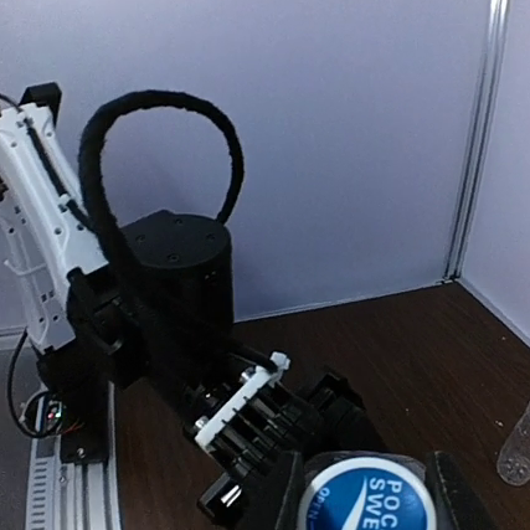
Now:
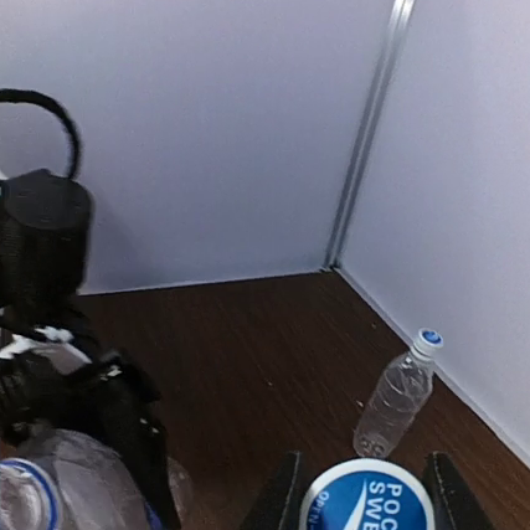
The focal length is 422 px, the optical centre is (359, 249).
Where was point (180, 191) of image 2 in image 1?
[293, 215]
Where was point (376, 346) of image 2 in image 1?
[510, 362]
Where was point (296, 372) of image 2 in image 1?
[432, 396]
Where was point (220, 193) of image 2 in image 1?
[335, 212]
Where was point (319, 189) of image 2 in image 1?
[435, 199]
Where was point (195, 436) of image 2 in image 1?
hidden
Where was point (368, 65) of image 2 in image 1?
[471, 66]
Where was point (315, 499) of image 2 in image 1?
on the gripper
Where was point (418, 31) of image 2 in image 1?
[519, 26]
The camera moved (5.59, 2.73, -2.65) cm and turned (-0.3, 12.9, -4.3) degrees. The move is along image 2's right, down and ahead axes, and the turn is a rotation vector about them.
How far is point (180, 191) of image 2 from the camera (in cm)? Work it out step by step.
In image 1: (293, 215)
Lens distortion: too large to triangulate
Estimated depth ≈ 72.2 cm
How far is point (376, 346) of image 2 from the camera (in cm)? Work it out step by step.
In image 1: (510, 362)
Lens distortion: too large to triangulate
Estimated depth ≈ 75.9 cm
